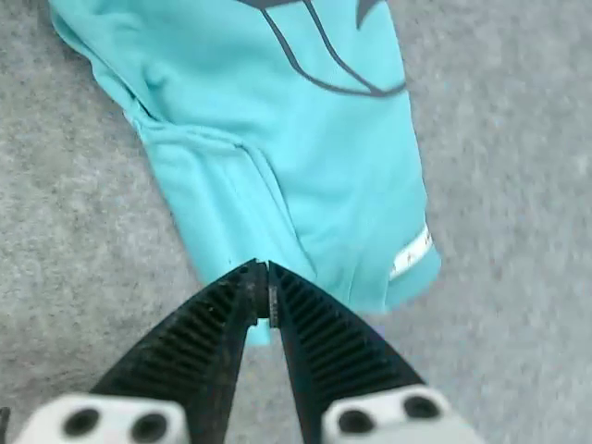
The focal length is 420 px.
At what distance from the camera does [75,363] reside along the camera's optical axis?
0.261m

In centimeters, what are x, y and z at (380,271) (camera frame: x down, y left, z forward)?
(3.0, -4.9, 23.0)

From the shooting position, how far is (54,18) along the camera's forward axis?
18.5cm

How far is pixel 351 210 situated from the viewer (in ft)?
0.798

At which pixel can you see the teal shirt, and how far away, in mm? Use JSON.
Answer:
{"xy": [296, 157], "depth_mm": 231}

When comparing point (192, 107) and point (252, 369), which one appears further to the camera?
point (252, 369)

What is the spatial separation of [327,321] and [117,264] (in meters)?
0.176

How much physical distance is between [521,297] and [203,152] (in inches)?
9.82

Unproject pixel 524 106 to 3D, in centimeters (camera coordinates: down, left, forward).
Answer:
(-6.5, -13.8, 25.0)

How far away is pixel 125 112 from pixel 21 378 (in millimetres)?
181

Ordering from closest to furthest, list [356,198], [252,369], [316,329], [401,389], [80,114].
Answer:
[401,389] < [316,329] < [80,114] < [356,198] < [252,369]

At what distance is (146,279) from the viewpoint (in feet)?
0.817

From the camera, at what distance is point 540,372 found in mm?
343

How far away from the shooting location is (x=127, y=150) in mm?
219

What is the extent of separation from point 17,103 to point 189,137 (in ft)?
0.268

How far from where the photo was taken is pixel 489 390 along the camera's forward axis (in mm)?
341

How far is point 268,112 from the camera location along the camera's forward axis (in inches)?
8.73

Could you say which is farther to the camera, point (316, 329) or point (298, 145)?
point (298, 145)
